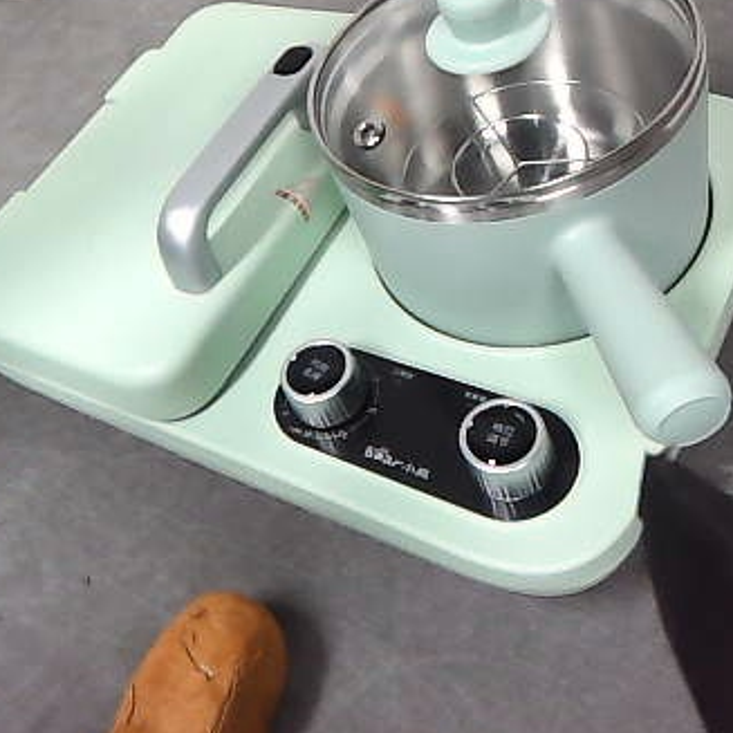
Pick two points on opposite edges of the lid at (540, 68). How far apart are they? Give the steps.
True span ≈ 14.9 cm
Edge pixels: (324, 141), (696, 17)
Apparent span = sqrt((696 - 324)^2 + (141 - 17)^2) = 392 px
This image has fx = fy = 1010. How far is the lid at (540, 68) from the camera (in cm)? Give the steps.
Depth = focal length * true span / apparent span = 1010 * 14.9 / 392 = 38.4 cm
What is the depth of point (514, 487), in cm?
37.2
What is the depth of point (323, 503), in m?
0.41
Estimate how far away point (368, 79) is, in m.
0.43
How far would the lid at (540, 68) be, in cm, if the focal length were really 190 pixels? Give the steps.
Depth = focal length * true span / apparent span = 190 * 14.9 / 392 = 7.2 cm
